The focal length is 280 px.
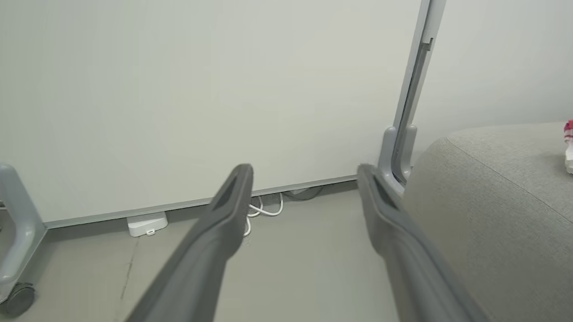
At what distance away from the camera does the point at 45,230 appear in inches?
27.12

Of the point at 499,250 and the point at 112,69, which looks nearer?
the point at 499,250

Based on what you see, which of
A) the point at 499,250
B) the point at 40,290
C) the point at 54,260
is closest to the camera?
the point at 499,250

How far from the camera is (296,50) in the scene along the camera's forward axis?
626 mm

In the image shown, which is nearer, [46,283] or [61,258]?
[46,283]

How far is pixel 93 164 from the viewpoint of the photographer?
646 millimetres

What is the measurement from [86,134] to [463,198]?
2.505ft

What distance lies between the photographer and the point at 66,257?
2.273 ft

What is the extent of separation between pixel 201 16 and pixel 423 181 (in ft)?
1.87

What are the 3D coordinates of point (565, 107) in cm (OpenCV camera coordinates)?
(113.7, -21.5, 97.2)

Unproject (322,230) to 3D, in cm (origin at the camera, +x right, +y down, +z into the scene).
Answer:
(10.1, 19.5, 76.7)

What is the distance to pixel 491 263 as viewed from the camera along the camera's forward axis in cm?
41.3

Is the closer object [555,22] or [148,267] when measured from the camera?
[148,267]

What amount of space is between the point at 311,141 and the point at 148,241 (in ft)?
1.63

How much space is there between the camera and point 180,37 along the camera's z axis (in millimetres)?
558

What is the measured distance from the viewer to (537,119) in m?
0.96

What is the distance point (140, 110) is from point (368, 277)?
63.3 cm

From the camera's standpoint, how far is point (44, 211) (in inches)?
26.53

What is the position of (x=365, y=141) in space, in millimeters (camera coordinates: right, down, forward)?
(241, -60, 813)

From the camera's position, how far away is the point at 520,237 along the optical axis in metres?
0.37

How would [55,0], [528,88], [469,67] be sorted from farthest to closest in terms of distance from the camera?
[528,88] → [469,67] → [55,0]

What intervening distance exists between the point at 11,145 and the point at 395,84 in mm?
893

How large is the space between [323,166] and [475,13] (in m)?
0.60
